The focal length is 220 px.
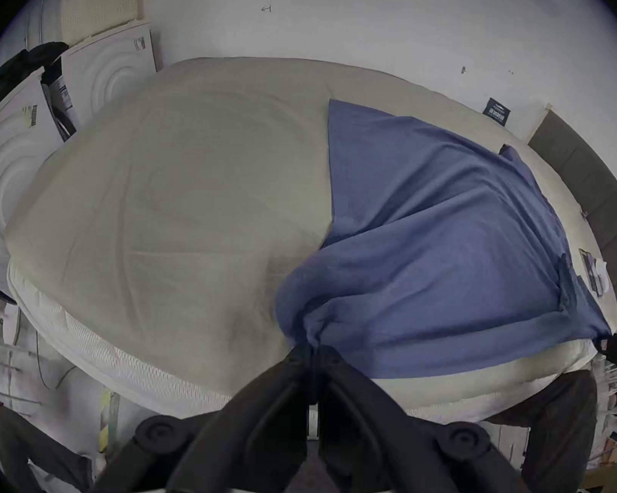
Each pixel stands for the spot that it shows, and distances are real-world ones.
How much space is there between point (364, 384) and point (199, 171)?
277mm

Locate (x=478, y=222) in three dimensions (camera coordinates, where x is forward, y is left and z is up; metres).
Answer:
(0.227, -0.224, 0.035)

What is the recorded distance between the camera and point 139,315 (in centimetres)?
15.5

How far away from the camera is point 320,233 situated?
0.211 m

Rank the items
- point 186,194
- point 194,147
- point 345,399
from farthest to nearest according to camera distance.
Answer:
point 194,147
point 186,194
point 345,399

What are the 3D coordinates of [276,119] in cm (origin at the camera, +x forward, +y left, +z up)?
(31.9, 5.4, 21.1)

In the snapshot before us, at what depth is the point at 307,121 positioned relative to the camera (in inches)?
12.72

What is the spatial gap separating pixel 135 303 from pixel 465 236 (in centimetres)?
36.4

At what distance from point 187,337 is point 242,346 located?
5.1 cm

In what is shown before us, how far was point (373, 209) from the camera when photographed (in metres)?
0.230

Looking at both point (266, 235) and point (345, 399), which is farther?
point (266, 235)

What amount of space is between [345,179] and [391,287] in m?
0.141

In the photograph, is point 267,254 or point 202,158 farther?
point 202,158

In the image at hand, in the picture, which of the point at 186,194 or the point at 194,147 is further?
the point at 194,147

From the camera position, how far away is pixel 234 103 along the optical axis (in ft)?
1.169

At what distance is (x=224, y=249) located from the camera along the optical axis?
19.3 centimetres

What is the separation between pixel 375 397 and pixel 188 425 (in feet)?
0.216

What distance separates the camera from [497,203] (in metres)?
0.262

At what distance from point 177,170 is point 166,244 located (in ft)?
0.381

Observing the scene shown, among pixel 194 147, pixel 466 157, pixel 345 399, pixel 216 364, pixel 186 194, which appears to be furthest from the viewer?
pixel 466 157

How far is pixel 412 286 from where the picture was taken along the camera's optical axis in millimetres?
183

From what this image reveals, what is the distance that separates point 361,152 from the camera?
283mm

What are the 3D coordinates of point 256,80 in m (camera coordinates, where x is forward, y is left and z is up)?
(0.454, 0.141, 0.442)
